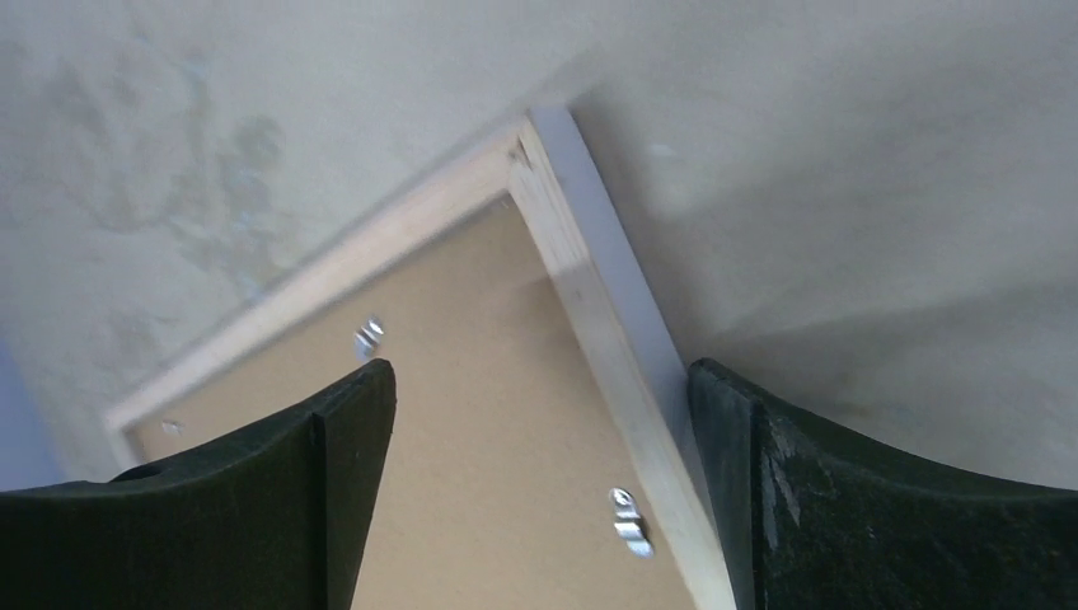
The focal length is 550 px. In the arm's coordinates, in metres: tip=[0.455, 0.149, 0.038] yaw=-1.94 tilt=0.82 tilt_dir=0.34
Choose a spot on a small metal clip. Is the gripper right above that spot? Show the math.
Small metal clip: at (631, 528)
Spot straight below the gripper: (581, 348)
Gap right in the picture ≈ 0.018 m
Gap up in the picture ≈ -0.056 m
Picture right, in the arm's axes = (cos(yaw), sin(yaw)) = (cos(-1.94), sin(-1.94)) = (-0.361, -0.933)
Picture up, in the arm's axes = (-sin(yaw), cos(yaw)) = (0.933, -0.361)
Move = gap right · picture right + gap up · picture up = 0.018 · (-0.361, -0.933) + (-0.056) · (0.933, -0.361) = (-0.059, 0.003) m
New position = tip + move = (0.455, 0.149) + (-0.059, 0.003) = (0.396, 0.152) m
Distance to move = √((-0.059)² + 0.003²) = 0.059 m
Lined up (within 0.02 m)? 0.059 ≥ 0.02, so no
